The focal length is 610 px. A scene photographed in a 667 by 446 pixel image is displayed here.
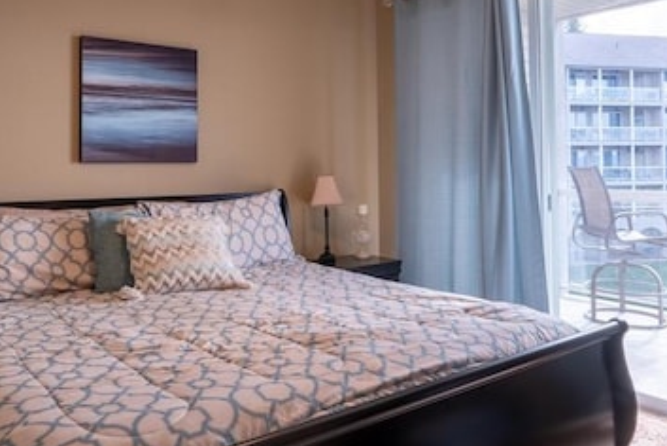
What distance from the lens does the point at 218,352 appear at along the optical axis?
5.78ft

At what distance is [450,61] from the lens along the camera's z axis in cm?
370

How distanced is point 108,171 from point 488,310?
6.80 ft

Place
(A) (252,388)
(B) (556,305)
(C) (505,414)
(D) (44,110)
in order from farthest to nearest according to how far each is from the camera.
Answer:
(B) (556,305) > (D) (44,110) > (C) (505,414) > (A) (252,388)

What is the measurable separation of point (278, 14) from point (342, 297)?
2.15 m

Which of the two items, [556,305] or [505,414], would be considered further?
[556,305]

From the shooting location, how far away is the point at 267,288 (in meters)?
2.68

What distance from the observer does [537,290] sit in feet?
11.2

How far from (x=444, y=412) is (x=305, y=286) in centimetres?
121

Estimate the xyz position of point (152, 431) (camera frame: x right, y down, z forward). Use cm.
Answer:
(-37, 41, 126)

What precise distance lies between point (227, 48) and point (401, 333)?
7.65 feet

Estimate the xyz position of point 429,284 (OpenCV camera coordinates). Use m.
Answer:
(0.60, 0.37, 3.94)

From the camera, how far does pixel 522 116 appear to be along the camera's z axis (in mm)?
3366

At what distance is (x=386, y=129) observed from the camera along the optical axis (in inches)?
170

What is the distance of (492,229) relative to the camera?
3489 millimetres

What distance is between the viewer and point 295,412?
142cm

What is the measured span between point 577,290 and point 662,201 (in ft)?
2.37

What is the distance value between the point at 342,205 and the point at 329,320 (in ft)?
6.76

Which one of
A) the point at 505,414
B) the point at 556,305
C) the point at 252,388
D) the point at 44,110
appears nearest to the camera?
the point at 252,388

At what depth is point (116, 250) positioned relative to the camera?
104 inches

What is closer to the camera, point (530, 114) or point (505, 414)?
point (505, 414)

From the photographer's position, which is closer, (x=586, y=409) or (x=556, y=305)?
(x=586, y=409)

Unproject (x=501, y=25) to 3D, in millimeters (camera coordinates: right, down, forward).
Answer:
(928, -1098, 3312)
